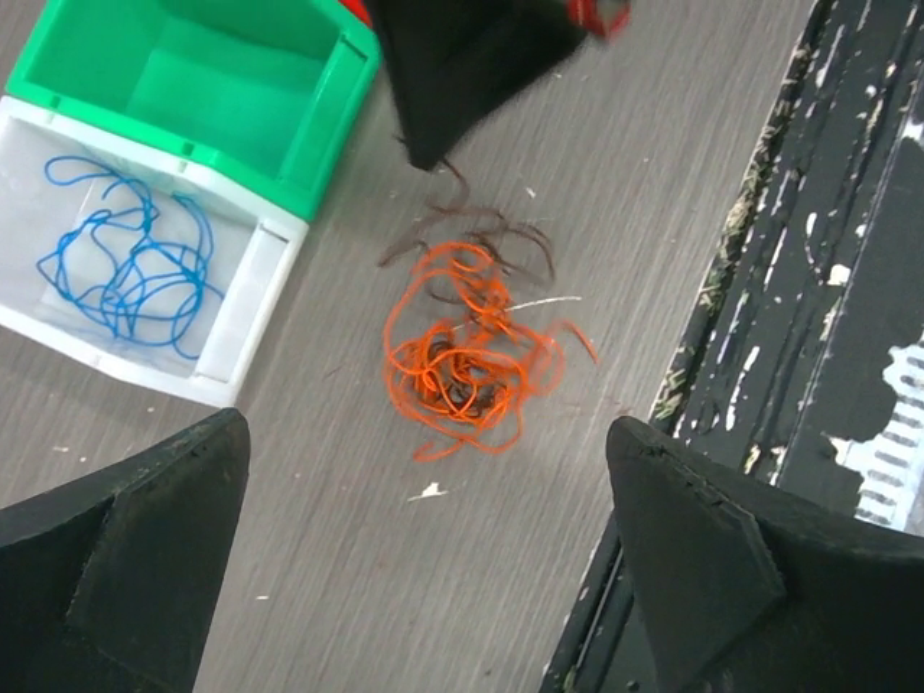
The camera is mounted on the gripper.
Panning which way, right or left, would bring the white bin located at (13, 212) through the centre of the view before it exits? Answer: left
If the camera turned toward the green bin located at (225, 80) and badly overshot, from which edge of the view would the green bin located at (225, 80) leave, right or left? Answer: right
